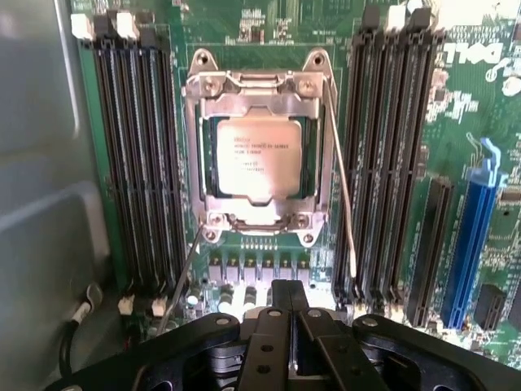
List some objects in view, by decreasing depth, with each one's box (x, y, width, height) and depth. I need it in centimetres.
- black memory slot: [333, 36, 33, 269], 18.7 cm
- black memory slot: [357, 33, 30, 266], 18.2 cm
- black expansion slot: [474, 283, 33, 48], 18.1 cm
- black memory slot: [157, 51, 29, 225], 18.0 cm
- black memory slot: [143, 51, 30, 238], 17.5 cm
- black memory slot: [379, 46, 37, 251], 16.7 cm
- black memory slot: [151, 51, 29, 237], 16.7 cm
- black expansion slot: [405, 178, 48, 149], 16.2 cm
- black memory slot: [133, 51, 32, 238], 16.1 cm
- metal CPU socket: [217, 116, 85, 86], 16.1 cm
- black memory slot: [372, 34, 32, 259], 16.0 cm
- silver CPU processor: [184, 49, 153, 198], 15.9 cm
- black expansion slot: [86, 27, 99, 270], 15.7 cm
- black memory slot: [113, 50, 42, 243], 15.5 cm
- green motherboard: [71, 0, 450, 369], 15.3 cm
- blue expansion slot: [440, 138, 67, 191], 15.3 cm
- black memory slot: [93, 48, 49, 236], 15.3 cm
- black memory slot: [348, 33, 26, 267], 15.2 cm
- black memory slot: [384, 32, 52, 269], 14.4 cm

